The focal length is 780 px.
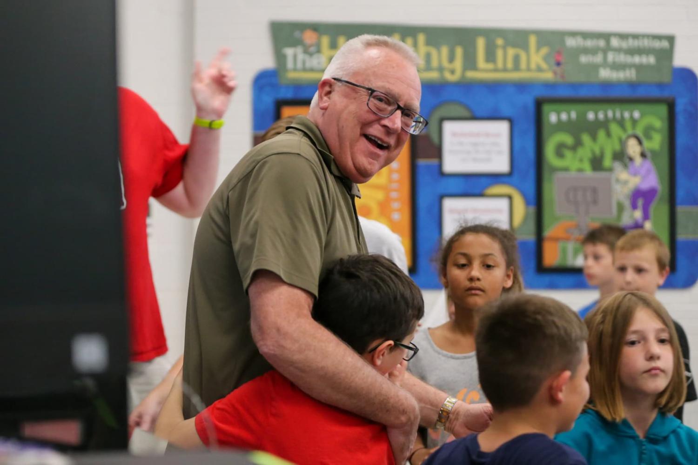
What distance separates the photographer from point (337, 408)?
1386mm

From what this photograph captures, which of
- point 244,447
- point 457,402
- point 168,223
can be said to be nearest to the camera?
point 244,447

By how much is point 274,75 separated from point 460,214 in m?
1.32

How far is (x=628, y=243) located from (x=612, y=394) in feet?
5.80

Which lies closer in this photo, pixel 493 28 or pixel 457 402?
pixel 457 402

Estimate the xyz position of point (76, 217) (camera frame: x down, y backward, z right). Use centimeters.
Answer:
(-1, -44, -16)

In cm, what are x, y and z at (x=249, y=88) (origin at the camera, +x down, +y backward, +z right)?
(-82, -443, -57)

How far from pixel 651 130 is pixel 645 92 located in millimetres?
232

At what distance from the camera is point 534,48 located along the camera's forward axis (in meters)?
4.48

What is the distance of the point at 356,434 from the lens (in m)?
1.36

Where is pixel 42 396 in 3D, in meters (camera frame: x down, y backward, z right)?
(0.09, -0.45, -0.18)

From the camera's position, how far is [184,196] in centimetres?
249

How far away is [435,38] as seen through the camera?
175 inches

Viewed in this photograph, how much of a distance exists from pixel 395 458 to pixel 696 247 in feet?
11.8

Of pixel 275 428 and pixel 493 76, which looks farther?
pixel 493 76

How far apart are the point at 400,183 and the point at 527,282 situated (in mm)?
917

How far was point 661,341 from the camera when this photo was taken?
6.92ft

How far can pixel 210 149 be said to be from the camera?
7.88 feet

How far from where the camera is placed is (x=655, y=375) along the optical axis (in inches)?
79.8

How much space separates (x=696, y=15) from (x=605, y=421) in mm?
3391

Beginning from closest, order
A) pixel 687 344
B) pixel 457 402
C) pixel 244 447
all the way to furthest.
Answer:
pixel 244 447
pixel 457 402
pixel 687 344

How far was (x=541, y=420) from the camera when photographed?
149cm

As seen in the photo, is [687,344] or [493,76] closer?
[687,344]
